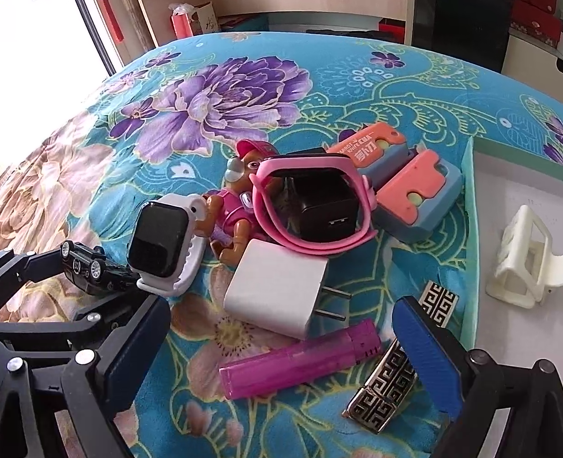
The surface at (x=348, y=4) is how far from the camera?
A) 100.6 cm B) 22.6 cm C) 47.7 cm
A) 100.6 cm
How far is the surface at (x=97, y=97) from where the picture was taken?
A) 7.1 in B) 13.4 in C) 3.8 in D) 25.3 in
B) 13.4 in
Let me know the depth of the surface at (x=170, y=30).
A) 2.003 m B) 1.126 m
B) 1.126 m
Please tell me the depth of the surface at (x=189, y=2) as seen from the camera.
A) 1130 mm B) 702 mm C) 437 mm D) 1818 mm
A) 1130 mm
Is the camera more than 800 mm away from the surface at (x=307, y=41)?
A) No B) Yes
A) No
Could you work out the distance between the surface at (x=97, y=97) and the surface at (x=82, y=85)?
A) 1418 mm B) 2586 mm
A) 1418 mm
